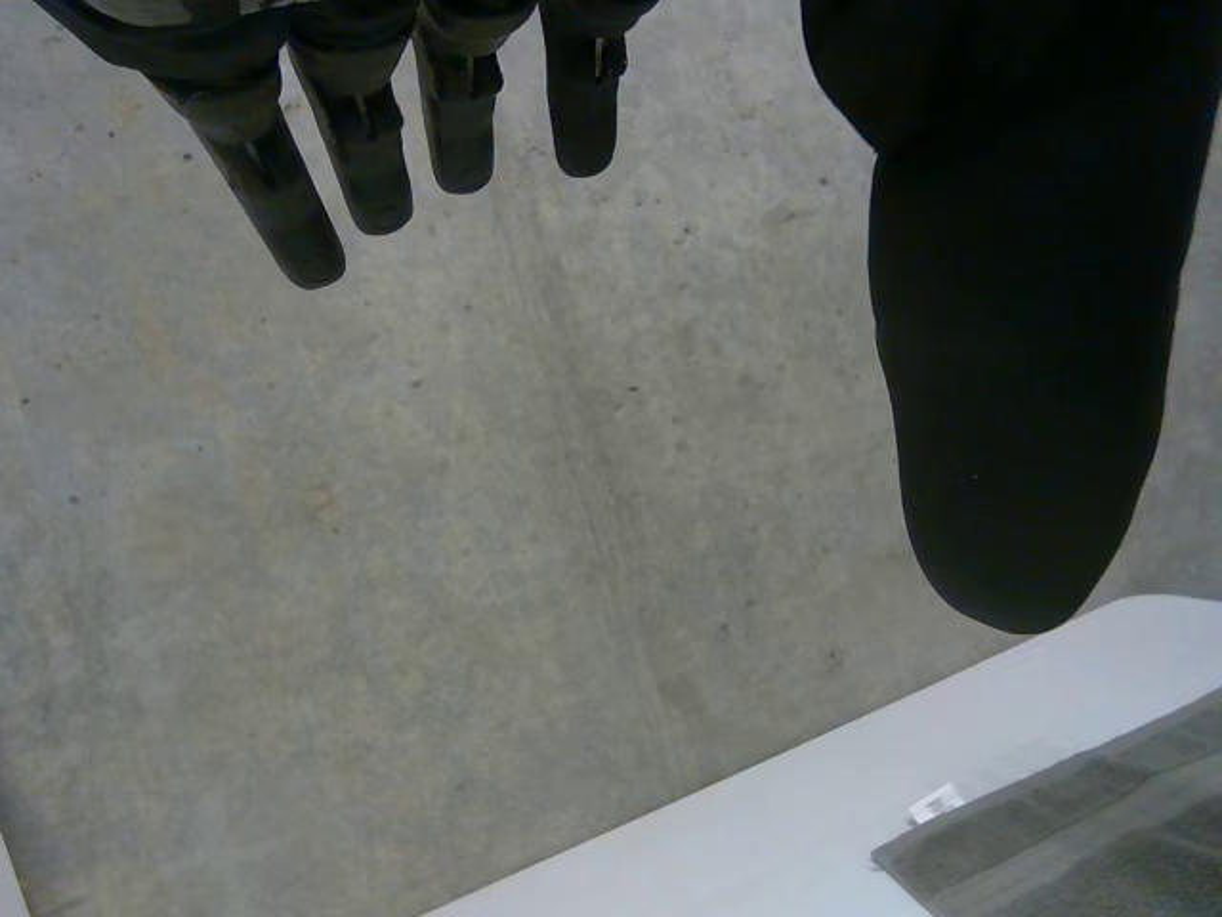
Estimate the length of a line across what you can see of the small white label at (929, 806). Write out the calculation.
Physical span: about 4.5 cm
Endpoints: (911, 816), (958, 793)
Apparent span = sqrt((958 - 911)^2 + (816 - 793)^2) = 52 px
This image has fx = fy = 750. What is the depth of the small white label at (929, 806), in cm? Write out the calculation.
Distance = focal length * physical span / apparent span = 750 * 4.5 / 52 = 64.9 cm
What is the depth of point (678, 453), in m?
0.800
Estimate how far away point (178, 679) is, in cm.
66.7
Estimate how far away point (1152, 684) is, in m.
0.734
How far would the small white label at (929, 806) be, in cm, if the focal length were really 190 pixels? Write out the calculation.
Distance = focal length * physical span / apparent span = 190 * 4.5 / 52 = 16.4 cm
